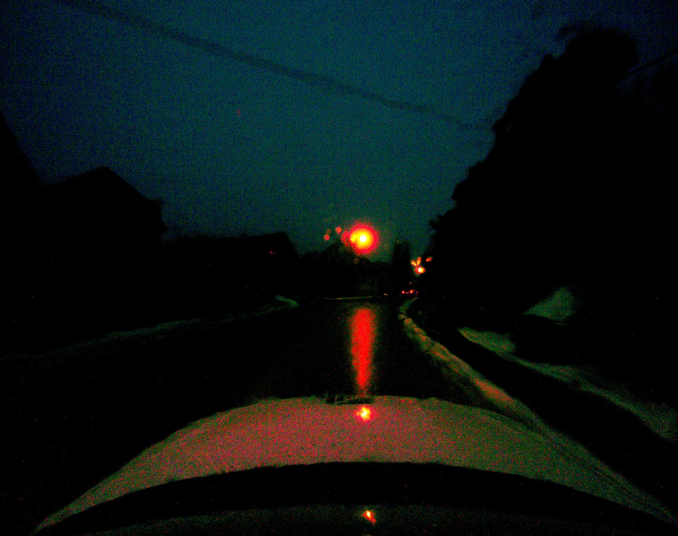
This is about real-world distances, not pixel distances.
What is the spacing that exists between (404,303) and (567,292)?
72.6ft

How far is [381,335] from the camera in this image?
9353 millimetres

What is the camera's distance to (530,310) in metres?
6.23

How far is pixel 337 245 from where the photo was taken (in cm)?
5314

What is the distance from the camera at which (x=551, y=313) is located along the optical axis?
18.4ft

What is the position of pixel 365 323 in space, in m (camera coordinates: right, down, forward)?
(1.14, 2.32, 12.51)

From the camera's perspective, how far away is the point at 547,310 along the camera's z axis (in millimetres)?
5757

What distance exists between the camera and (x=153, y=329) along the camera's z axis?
9.70 metres

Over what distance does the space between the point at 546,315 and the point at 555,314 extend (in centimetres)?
16

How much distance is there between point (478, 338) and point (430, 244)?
5072mm

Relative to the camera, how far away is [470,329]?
9164mm

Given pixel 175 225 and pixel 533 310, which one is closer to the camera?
pixel 533 310

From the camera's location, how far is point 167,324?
1073 cm

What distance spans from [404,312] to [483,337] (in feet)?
28.6

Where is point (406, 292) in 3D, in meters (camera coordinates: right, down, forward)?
(10.81, 3.91, 46.63)

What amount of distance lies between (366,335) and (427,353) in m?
3.02

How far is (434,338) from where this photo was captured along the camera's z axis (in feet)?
26.1

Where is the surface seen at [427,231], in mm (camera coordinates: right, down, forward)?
(3330, -1362, 11048)

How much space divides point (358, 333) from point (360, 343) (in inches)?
75.1
